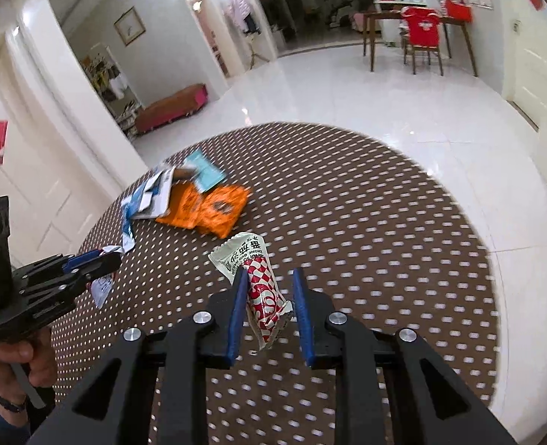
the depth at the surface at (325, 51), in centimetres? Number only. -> 308.1
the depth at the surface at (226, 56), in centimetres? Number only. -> 325.6
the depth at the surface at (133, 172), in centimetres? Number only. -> 164.5
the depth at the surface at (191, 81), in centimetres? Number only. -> 270.5
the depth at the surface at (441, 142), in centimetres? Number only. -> 110.7
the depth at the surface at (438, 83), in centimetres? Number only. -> 156.8
